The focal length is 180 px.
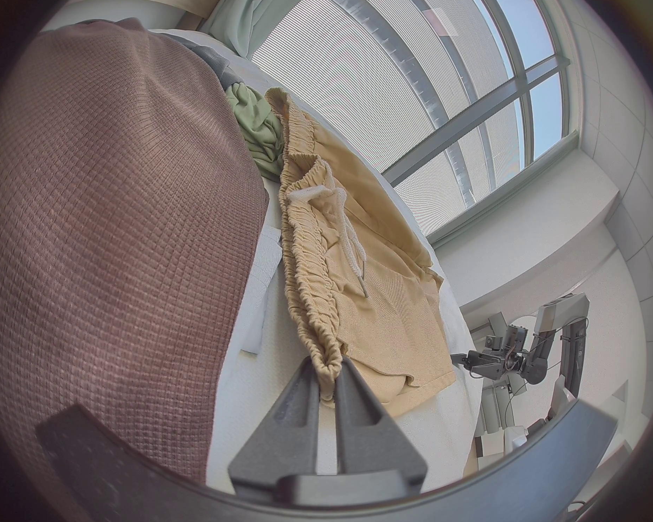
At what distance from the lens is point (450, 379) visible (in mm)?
174

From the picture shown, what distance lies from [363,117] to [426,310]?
1.266 m

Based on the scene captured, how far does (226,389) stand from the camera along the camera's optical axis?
2.35 inches

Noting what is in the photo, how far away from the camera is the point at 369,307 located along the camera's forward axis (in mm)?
151

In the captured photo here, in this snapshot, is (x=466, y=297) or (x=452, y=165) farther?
(x=466, y=297)

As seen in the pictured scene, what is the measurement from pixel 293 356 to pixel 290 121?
0.201 meters

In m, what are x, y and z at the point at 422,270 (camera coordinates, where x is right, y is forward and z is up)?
(0.202, 0.355, -0.021)

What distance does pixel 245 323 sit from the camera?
0.246 ft

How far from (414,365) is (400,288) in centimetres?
10.2

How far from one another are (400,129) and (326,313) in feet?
4.964

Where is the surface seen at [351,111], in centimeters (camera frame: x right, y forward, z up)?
(16.0, 95.0, 95.4)

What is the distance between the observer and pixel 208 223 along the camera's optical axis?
0.066 meters

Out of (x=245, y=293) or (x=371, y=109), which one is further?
(x=371, y=109)

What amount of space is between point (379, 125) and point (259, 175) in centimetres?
134.6

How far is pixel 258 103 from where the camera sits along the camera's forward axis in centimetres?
14.3

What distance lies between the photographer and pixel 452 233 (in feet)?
5.909

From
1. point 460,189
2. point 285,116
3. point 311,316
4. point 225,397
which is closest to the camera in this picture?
point 225,397

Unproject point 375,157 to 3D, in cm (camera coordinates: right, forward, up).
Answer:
(38.8, 127.6, 81.1)

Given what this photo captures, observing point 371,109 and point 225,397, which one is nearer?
point 225,397

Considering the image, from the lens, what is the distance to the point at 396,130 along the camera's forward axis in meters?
1.103

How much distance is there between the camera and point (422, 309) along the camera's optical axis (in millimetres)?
253

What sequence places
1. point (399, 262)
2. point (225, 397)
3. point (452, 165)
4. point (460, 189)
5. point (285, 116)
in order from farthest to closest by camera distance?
point (460, 189) > point (452, 165) > point (399, 262) > point (285, 116) > point (225, 397)
